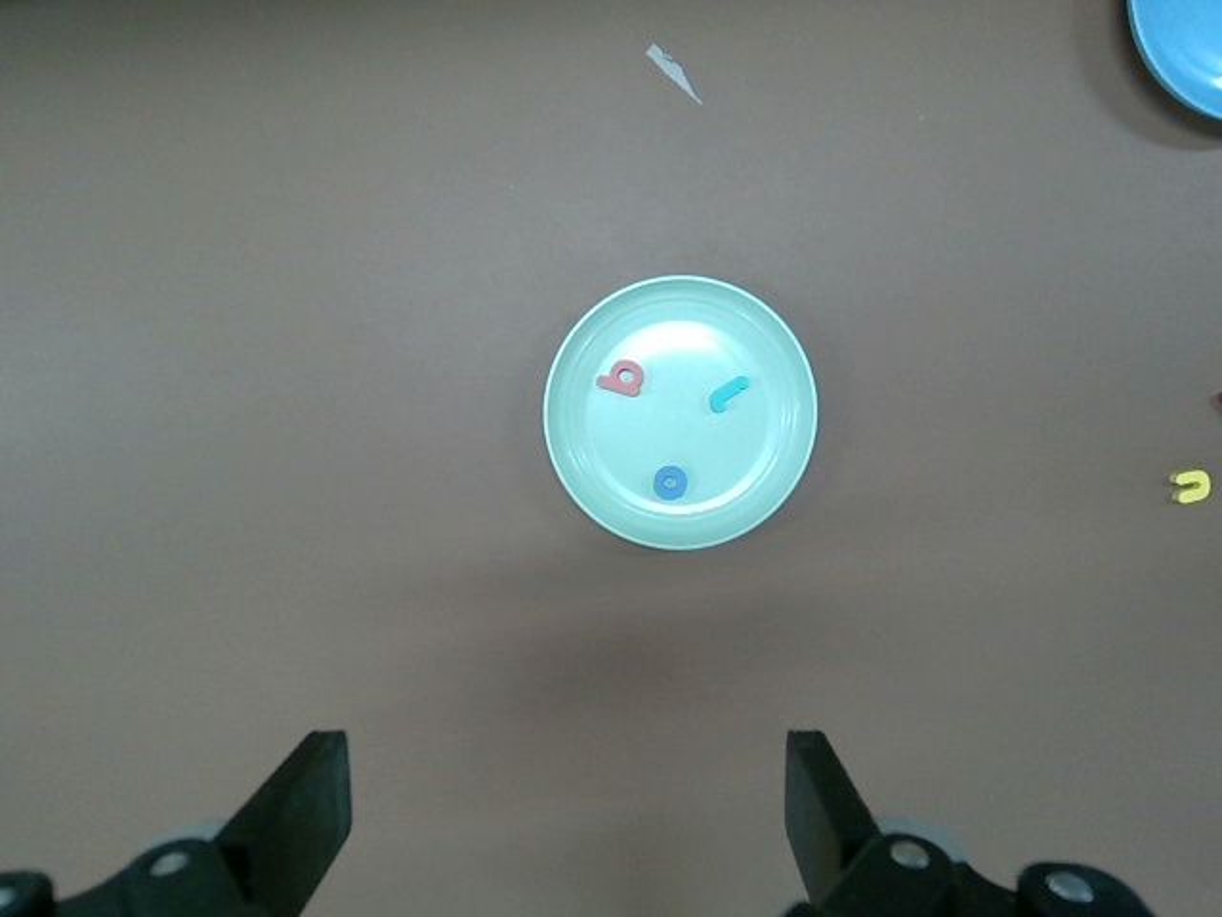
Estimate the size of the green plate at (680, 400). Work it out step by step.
True size ≈ 19.7 cm
Opposite edges: (679, 277), (679, 549)
Size in the image = 549 - 277 = 272 px
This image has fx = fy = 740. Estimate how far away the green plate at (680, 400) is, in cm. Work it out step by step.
Distance = focal length × true size / size in the image = 740 × 19.7 / 272 = 53.6 cm
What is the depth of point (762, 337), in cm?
53.9
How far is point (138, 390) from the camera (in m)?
0.565
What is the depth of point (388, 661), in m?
0.587
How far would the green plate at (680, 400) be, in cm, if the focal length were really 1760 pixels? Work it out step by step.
Distance = focal length × true size / size in the image = 1760 × 19.7 / 272 = 127.5 cm
